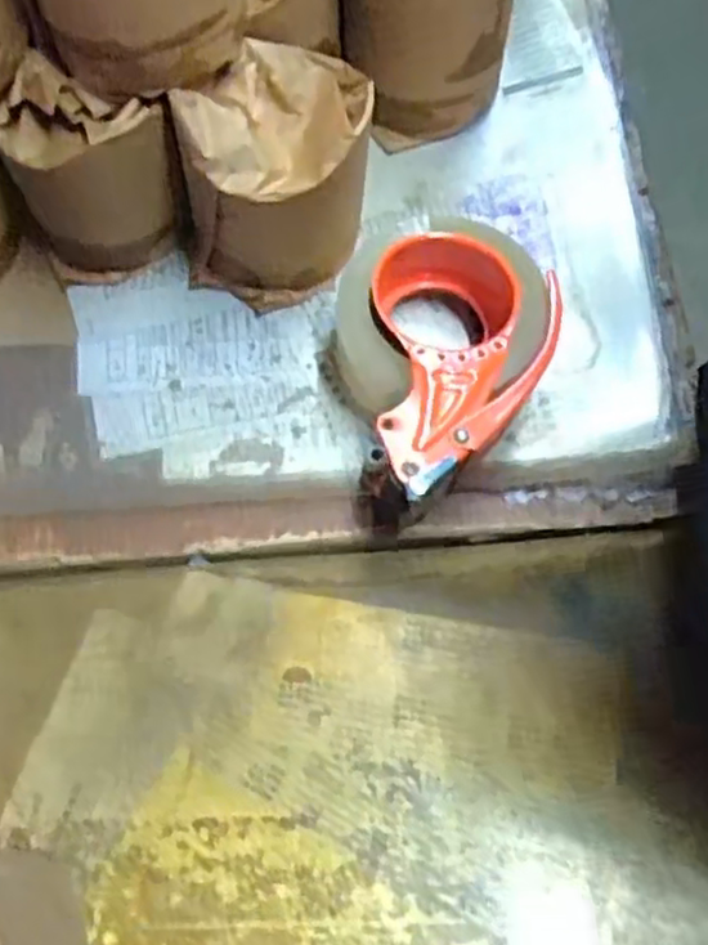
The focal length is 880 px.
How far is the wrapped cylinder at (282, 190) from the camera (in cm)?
50.0
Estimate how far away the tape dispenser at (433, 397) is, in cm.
48.8
